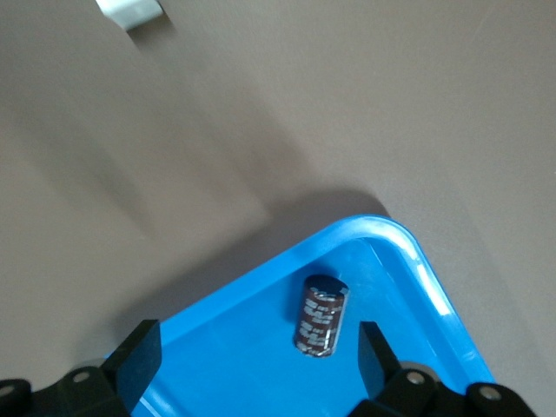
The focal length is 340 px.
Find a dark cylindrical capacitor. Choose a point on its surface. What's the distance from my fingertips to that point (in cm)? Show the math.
Where the fingertips would meet: pixel (259, 339), depth ≈ 16.4 cm
Dark cylindrical capacitor: pixel (322, 316), depth ≈ 21.1 cm
Ahead = object depth - fingertip depth = 21.1 - 16.4 = 4.7 cm
Right of the fingertips ≈ 3.7 cm
Down from the fingertips ≈ 0.3 cm
Distance = √(ahead² + right² + down²) = √(4.7² + 3.7² + 0.3²) = 6.0 cm
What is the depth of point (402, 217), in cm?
22.3
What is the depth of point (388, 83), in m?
0.20
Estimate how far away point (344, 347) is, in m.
0.25
